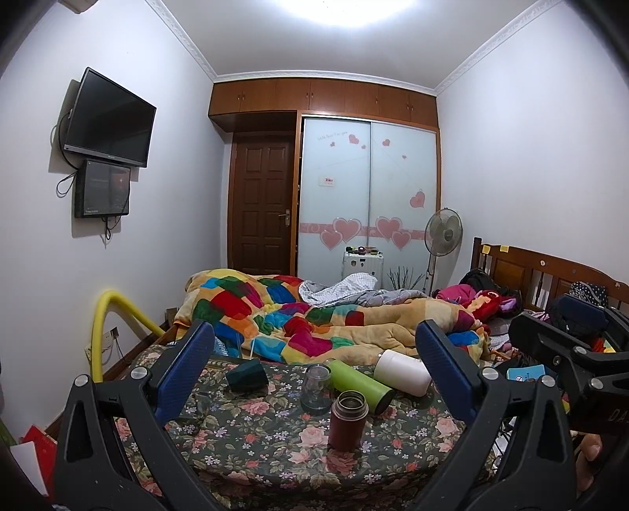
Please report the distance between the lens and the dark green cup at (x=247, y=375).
approximately 47.2 centimetres
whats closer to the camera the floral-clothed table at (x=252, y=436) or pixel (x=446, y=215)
the floral-clothed table at (x=252, y=436)
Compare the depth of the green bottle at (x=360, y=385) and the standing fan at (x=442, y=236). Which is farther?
the standing fan
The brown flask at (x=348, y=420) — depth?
approximately 30.7 centimetres
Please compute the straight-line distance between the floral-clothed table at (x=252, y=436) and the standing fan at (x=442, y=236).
approximately 203.9 centimetres
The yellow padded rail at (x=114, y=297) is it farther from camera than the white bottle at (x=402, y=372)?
yes
